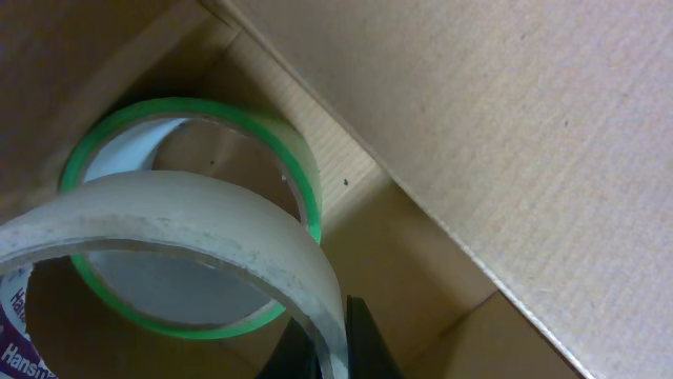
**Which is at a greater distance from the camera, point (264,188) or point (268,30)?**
point (264,188)

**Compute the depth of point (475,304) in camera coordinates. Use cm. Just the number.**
18.7

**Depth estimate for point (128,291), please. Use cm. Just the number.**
12.5

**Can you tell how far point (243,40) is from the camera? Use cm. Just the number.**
15.1

